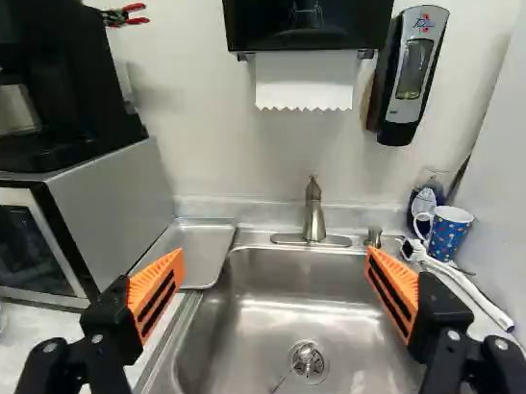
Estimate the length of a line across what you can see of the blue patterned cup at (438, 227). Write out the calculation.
Actual size ≈ 14.0 cm
Endpoints: (427, 251), (449, 206)
Size in pixels = √((449 − 427)² + (251 − 206)²) = 50 px
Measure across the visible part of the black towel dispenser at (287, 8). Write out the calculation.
Actual size ≈ 28.6 cm
Endpoints: (224, 8), (391, 8)
Size in pixels = 391 − 224 = 167 px
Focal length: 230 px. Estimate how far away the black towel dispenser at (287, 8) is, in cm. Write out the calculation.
Distance from the camera = focal length × actual size ÷ size in pixels = 230 × 28.6 ÷ 167 = 39.4 cm
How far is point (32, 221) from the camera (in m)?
0.395
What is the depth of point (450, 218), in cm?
59.7
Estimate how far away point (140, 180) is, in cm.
65.8
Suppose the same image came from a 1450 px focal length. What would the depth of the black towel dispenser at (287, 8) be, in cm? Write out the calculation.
Distance from the camera = focal length × actual size ÷ size in pixels = 1450 × 28.6 ÷ 167 = 248.3 cm
